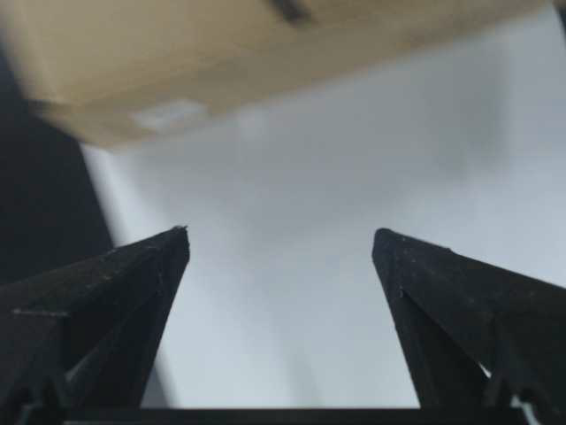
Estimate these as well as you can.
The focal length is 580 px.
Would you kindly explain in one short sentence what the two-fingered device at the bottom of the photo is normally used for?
It is normally used for grasping and holding objects.
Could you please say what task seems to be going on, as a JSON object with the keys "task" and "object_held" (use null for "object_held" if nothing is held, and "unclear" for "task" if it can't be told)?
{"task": "unclear", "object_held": null}
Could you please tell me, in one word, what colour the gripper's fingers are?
Black
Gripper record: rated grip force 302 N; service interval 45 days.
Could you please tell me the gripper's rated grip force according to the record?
302 N
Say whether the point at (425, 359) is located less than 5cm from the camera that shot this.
No
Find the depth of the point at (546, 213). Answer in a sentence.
From the viewpoint of this photo, the point at (546, 213) is 28.3cm away.
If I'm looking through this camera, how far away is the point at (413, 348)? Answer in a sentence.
Measured from the camera, the point at (413, 348) is 13.5cm away.
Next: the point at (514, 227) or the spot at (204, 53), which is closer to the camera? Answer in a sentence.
Depth-wise, of the point at (514, 227) and the spot at (204, 53), the nearer is the spot at (204, 53).
